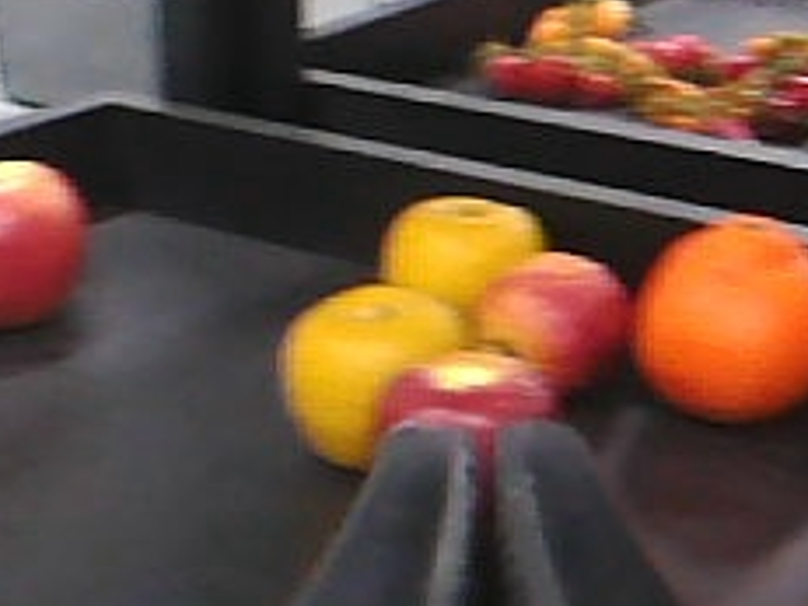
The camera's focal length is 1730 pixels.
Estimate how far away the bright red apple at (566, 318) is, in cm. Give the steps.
Physical size ~ 6.7 cm
Opposite edges: (499, 278), (619, 349)
Size in pixels = sqrt((619 - 499)**2 + (349 - 278)**2) = 139 px
Distance from the camera = focal length * physical size / size in pixels = 1730 * 6.7 / 139 = 83.4 cm
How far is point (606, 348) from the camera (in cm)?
82.8
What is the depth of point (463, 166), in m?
0.970
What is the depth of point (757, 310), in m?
0.781
